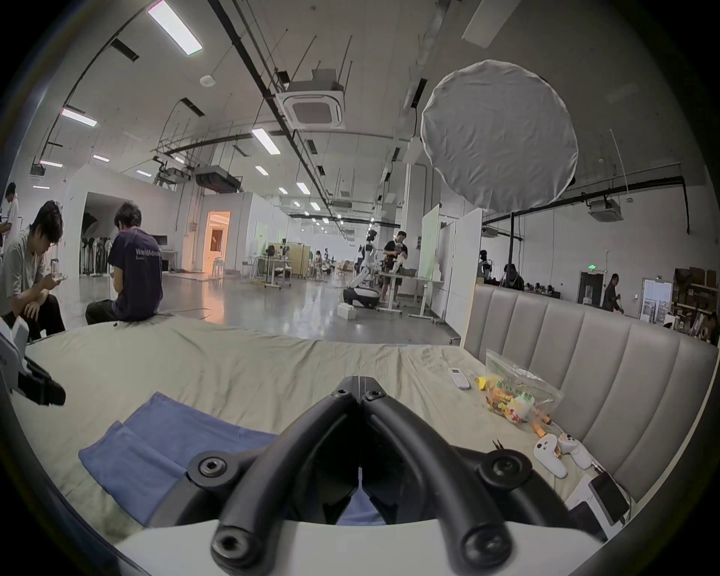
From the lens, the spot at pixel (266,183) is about twenty-two feet away.
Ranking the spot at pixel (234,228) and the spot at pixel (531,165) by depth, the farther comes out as the spot at pixel (234,228).
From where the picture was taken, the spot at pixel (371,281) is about fifteen feet away.
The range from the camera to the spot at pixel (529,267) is twenty feet.
